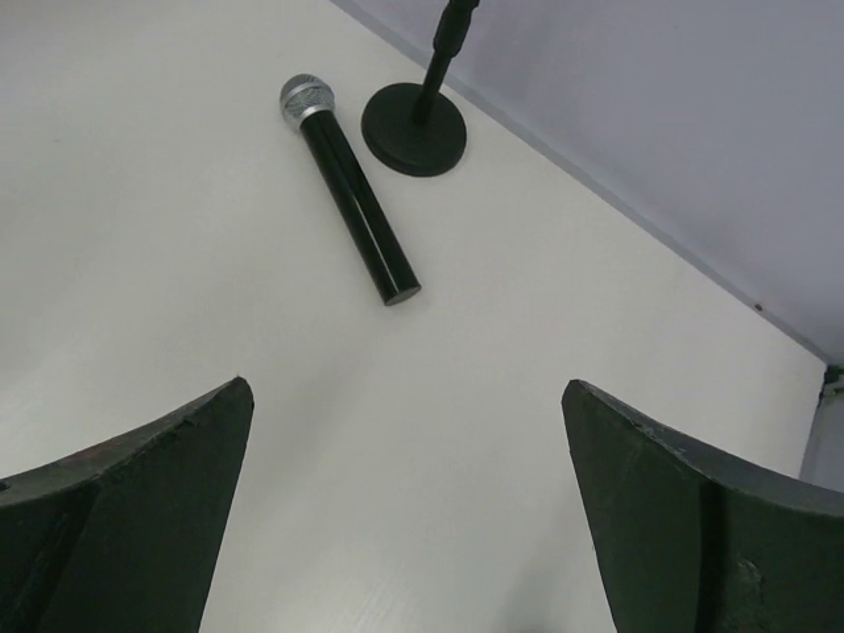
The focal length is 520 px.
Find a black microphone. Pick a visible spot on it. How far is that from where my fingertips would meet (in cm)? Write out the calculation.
Where the fingertips would meet: at (409, 391), depth ≈ 14.9 cm
Black microphone: at (306, 95), depth ≈ 45.8 cm
Ahead = object depth − fingertip depth = 45.8 − 14.9 = 30.9 cm
Right of the fingertips ≈ -9.9 cm
Down from the fingertips ≈ -22.1 cm
Total distance = √(ahead² + right² + down²) = √(30.9² + (-9.9)² + (-22.1)²) = 39.3 cm
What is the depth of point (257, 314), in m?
0.424
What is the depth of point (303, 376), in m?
0.416
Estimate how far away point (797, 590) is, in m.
0.060
